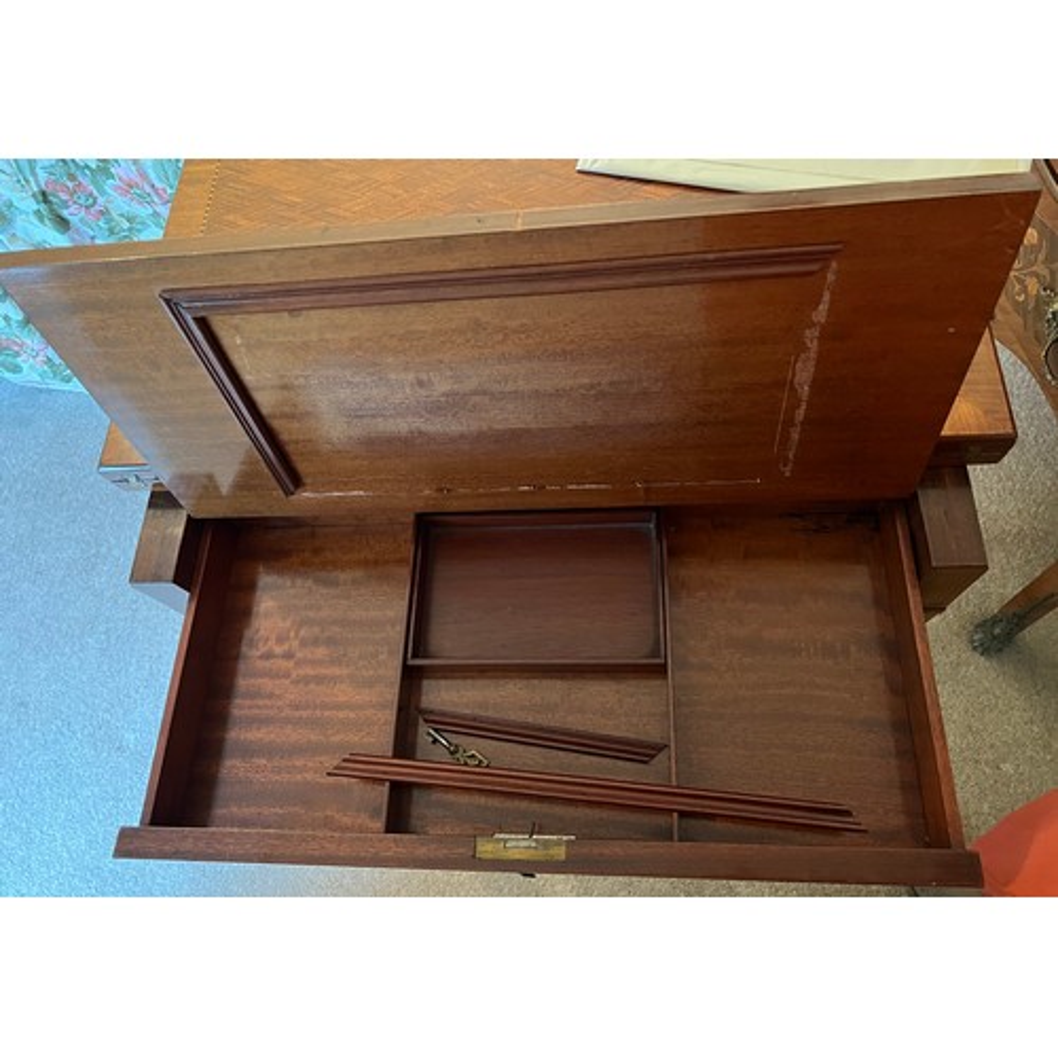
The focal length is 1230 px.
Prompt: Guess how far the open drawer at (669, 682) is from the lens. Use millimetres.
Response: 1198 millimetres

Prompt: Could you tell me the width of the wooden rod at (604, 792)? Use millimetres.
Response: 20 millimetres

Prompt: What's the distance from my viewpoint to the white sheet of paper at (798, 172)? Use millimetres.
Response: 1061 millimetres

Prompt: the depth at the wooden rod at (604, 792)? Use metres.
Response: 1.147 metres

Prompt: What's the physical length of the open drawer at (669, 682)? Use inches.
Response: 30.2 inches

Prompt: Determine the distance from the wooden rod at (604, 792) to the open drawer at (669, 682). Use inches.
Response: 5.0 inches

